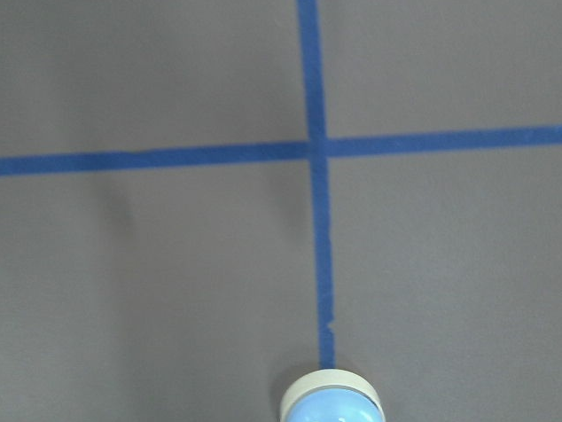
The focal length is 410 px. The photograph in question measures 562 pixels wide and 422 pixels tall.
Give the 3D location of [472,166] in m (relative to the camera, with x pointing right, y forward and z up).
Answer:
(0.104, 0.223, 0.024)

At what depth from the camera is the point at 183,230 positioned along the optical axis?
234 millimetres

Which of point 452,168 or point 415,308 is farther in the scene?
point 415,308

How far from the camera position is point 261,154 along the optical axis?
0.221 meters

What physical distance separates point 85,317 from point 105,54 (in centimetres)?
15.3

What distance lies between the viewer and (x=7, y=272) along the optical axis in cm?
24.2

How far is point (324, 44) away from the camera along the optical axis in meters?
0.205

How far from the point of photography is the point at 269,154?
221 mm

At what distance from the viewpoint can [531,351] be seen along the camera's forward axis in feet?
0.834

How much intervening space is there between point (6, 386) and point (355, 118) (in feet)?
0.902

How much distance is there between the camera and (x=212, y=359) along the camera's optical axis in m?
0.258

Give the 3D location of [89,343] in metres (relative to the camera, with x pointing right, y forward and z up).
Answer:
(-0.119, 0.255, -0.082)

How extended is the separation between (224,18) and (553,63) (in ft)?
0.545

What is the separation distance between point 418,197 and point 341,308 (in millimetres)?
80

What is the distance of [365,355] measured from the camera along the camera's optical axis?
25.7 cm

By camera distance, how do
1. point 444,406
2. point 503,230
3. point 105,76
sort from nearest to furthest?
point 105,76
point 503,230
point 444,406

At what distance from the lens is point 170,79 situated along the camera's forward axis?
0.211m

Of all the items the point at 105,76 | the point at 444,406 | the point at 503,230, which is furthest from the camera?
the point at 444,406

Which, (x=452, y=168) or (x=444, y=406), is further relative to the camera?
(x=444, y=406)

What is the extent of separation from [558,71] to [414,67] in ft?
0.241

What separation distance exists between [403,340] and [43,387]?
0.761ft

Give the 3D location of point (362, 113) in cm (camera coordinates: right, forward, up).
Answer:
(4.3, 21.5, 5.1)
